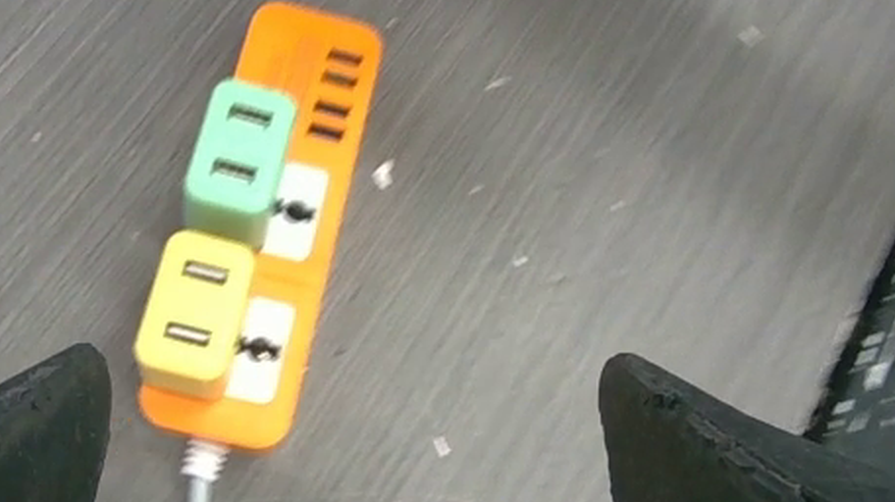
The answer for where the yellow plug seen at (x=203, y=281) is vertically in the image relative to the orange power strip is down.
The green plug seen at (x=236, y=163) is offset from the orange power strip seen at (x=313, y=53), in the camera's directions, by 2cm left, 5cm down and 6cm back.
